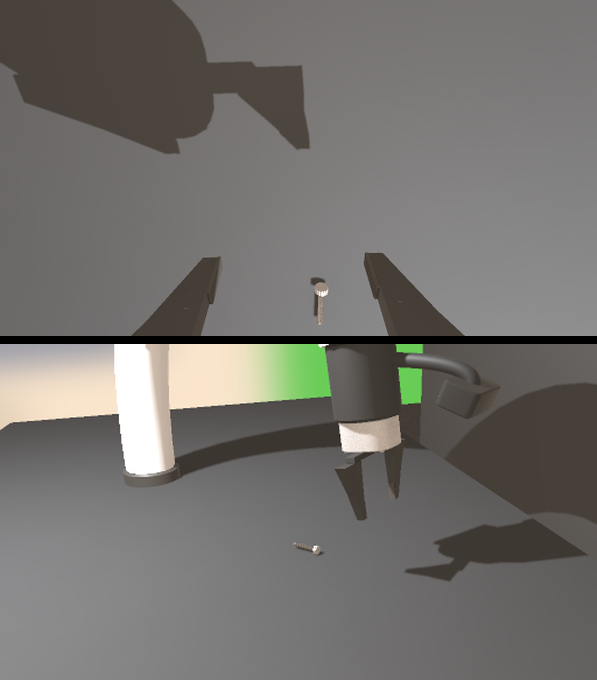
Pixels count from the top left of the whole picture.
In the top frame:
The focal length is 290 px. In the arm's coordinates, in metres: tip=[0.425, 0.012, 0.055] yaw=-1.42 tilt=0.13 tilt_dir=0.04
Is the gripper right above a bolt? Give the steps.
Bolt: at (321, 290)
Where the gripper would land: (291, 200)
Gap right in the picture ≈ 0.019 m
Gap up in the picture ≈ -0.067 m
Picture right, in the arm's axes = (cos(yaw), sin(yaw)) = (cos(-1.42), sin(-1.42)) = (0.150, -0.989)
Picture up, in the arm's axes = (-sin(yaw), cos(yaw)) = (0.989, 0.150)
Move = gap right × picture right + gap up × picture up = 0.019 × (0.150, -0.989) + (-0.067) × (0.989, 0.150) = (-0.063, -0.029) m
Target = tip + move = (0.425, 0.012) + (-0.063, -0.029) = (0.362, -0.017) m
Length of the move = √((-0.063)² + (-0.029)²) = 0.069 m
Lined up (within 0.02 m)? 0.069 ≥ 0.02, so no
